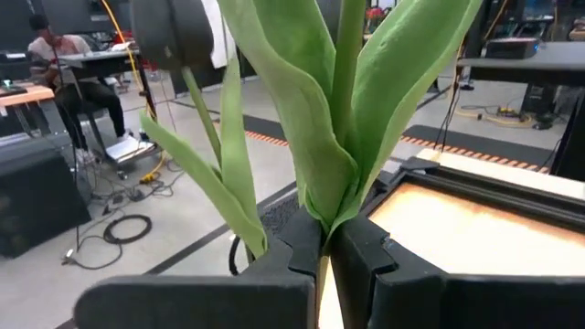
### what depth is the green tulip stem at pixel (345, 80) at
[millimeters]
82 mm

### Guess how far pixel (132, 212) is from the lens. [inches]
82.5 in

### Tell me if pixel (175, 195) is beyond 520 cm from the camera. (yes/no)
no

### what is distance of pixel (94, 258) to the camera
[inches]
66.6 in

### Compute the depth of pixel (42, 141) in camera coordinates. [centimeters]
181.2 cm

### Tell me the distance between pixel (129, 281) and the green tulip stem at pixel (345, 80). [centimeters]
6.8 cm

